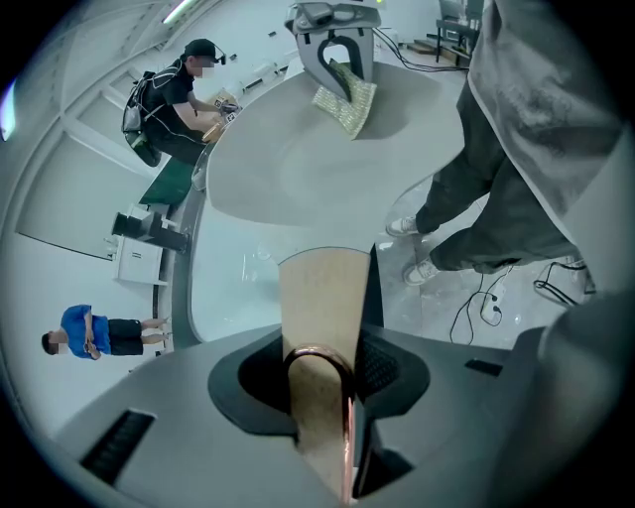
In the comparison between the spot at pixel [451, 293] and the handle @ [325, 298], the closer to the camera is the handle @ [325, 298].
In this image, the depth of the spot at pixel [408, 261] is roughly 89.5 cm.
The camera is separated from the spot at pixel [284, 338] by 7.6 cm.
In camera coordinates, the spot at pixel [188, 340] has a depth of 25.0 cm.
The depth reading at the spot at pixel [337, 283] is 7.9 cm.
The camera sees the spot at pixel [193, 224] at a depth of 31.7 cm.
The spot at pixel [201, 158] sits 37.0 cm from the camera.
